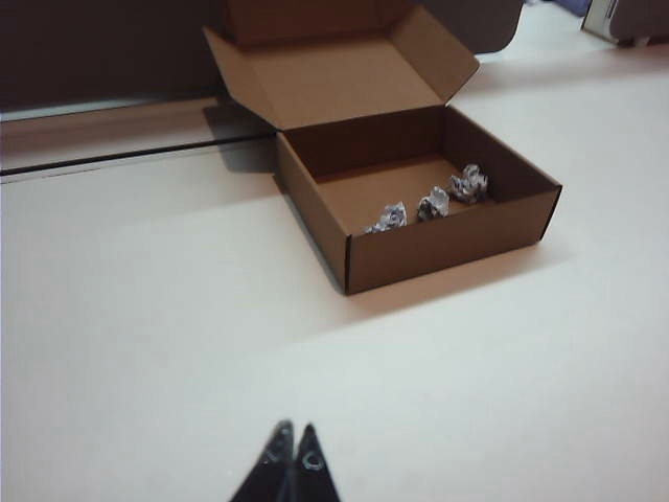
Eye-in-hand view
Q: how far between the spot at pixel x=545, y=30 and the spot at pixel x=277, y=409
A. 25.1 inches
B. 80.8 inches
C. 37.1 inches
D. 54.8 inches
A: C
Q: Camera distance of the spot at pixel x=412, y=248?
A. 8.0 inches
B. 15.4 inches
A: B
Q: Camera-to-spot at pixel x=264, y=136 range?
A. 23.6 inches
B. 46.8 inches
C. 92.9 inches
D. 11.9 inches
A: A
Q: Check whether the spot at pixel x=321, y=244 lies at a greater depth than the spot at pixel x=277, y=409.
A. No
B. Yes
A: B
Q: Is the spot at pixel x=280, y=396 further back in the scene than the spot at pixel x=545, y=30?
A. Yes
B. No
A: B
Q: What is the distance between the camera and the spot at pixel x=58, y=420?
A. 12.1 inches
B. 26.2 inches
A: A
